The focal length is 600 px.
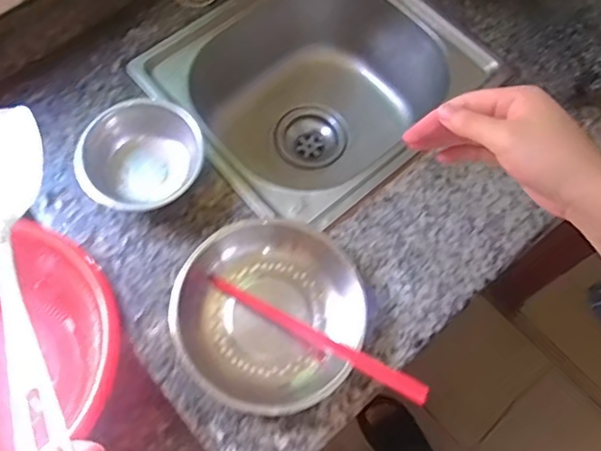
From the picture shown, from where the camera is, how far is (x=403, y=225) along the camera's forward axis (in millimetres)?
675

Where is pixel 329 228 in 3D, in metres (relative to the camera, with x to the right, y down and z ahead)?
(0.032, 0.002, 0.673)

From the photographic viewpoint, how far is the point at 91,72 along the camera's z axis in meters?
0.727

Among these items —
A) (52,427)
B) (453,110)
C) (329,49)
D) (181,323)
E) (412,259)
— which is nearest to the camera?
(52,427)

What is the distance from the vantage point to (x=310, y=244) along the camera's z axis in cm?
62.3

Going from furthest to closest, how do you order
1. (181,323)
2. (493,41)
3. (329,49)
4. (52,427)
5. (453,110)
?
(329,49) > (493,41) > (181,323) > (453,110) > (52,427)

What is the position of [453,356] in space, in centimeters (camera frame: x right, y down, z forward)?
(37.3, 31.6, 151.2)

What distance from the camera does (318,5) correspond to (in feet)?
2.777

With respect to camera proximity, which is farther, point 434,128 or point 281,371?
point 281,371

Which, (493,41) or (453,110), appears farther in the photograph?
(493,41)

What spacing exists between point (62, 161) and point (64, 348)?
21.2 centimetres

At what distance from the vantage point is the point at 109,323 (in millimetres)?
606

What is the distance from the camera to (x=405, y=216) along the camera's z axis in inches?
26.71

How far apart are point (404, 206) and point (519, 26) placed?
302mm

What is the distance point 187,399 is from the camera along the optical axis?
597 mm

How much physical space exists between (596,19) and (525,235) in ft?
1.029

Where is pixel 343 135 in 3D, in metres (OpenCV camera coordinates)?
(0.066, -0.141, 0.923)

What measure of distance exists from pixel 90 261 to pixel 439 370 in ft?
3.619

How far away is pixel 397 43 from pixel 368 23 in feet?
0.168

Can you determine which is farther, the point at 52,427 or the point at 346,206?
the point at 346,206

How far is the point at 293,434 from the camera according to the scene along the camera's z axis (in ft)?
1.919

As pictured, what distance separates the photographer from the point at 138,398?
73.1 centimetres

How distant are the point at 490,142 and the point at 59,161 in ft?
1.627
